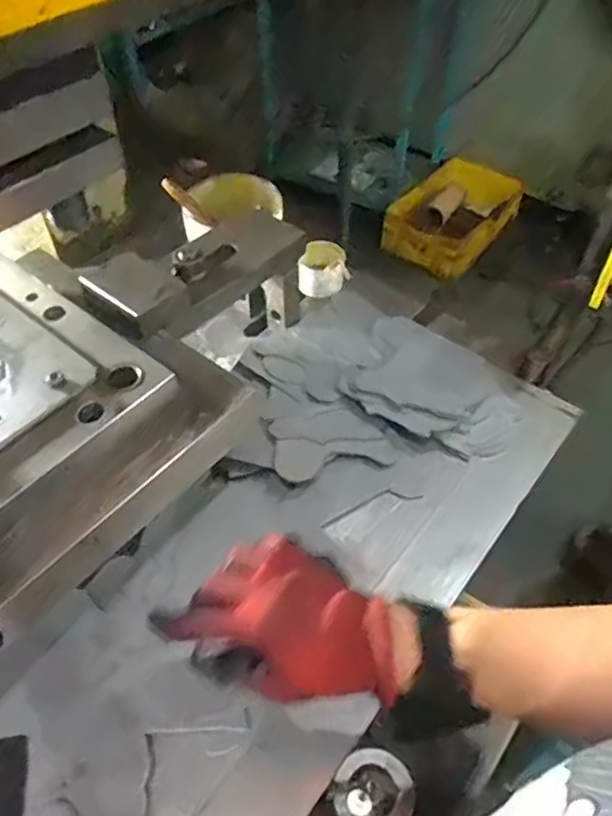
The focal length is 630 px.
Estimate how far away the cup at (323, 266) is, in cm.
86.9
